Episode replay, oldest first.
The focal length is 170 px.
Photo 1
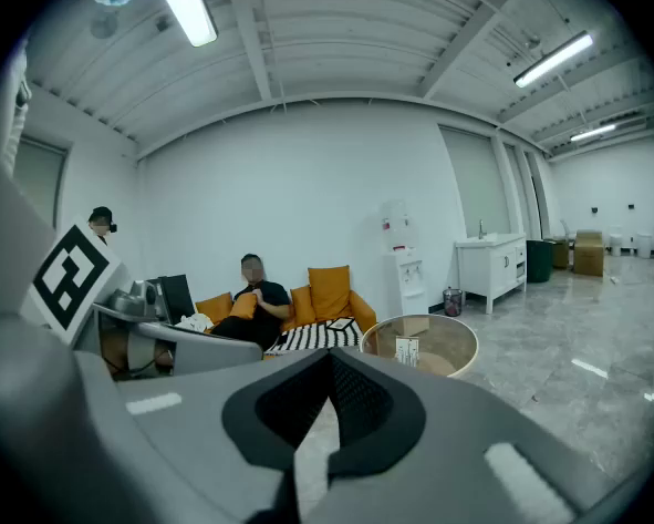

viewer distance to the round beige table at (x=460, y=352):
0.64 metres
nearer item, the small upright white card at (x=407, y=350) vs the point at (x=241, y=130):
the small upright white card at (x=407, y=350)
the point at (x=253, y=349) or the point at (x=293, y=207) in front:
the point at (x=253, y=349)
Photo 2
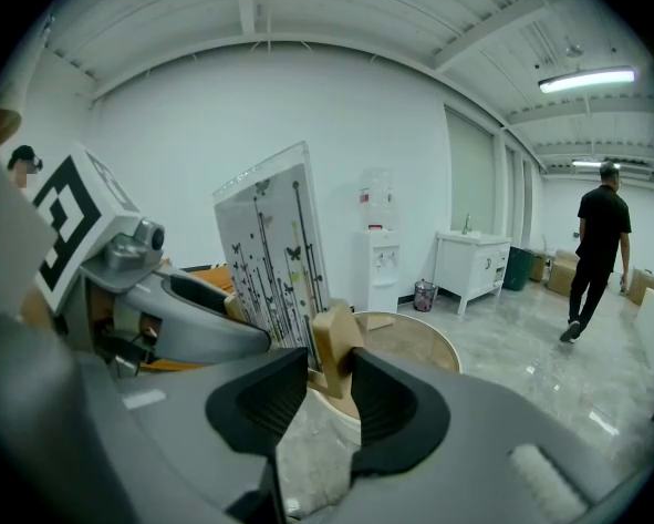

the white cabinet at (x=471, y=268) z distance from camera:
1.23 metres
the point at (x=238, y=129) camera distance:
1.03 metres
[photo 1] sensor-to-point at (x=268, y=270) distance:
1.58 metres
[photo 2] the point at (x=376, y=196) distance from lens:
1.14 metres
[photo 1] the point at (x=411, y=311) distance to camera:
1.37 metres
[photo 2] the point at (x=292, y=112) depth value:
1.08 metres
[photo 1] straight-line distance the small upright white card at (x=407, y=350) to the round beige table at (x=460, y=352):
0.39 metres
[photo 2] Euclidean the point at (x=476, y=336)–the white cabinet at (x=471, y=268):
0.60 metres
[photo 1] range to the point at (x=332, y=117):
1.56 metres
